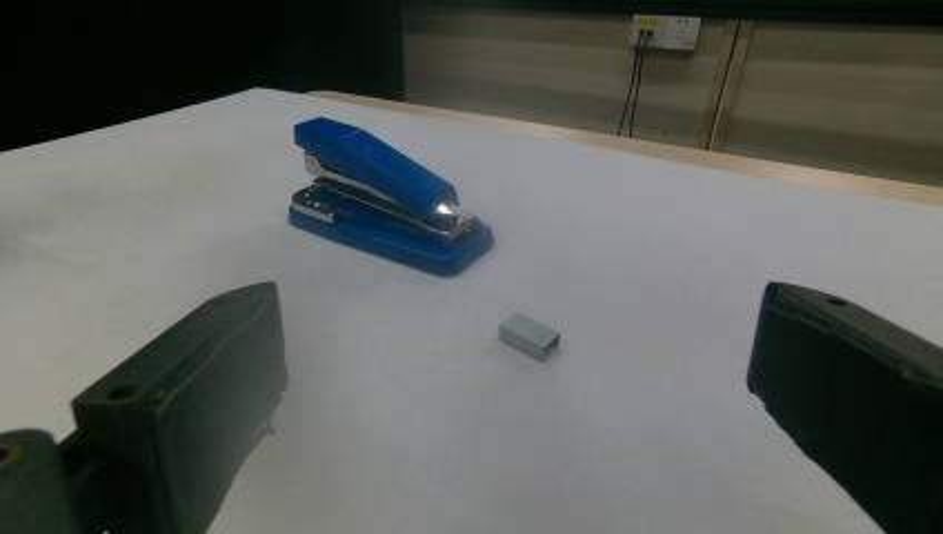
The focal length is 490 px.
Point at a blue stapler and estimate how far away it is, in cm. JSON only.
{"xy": [379, 205], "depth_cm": 28.1}
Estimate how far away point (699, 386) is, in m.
0.19
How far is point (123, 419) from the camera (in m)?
0.05
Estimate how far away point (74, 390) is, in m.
0.19
